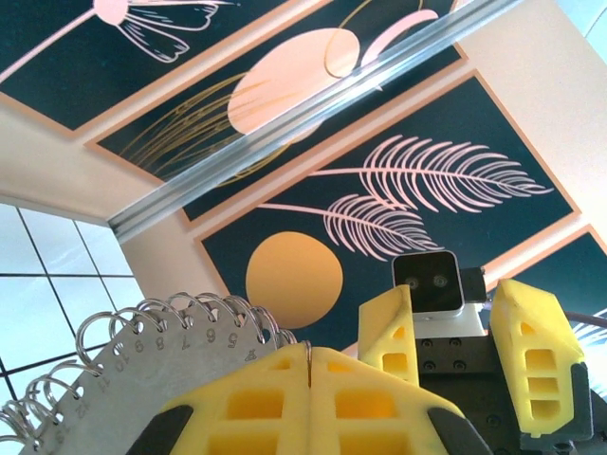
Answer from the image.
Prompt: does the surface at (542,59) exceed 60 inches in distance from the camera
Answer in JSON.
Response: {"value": false}

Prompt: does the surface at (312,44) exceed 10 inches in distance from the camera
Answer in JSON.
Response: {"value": true}

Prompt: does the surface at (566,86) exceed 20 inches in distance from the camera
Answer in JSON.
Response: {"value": true}

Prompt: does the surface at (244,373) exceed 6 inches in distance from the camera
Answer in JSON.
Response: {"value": false}

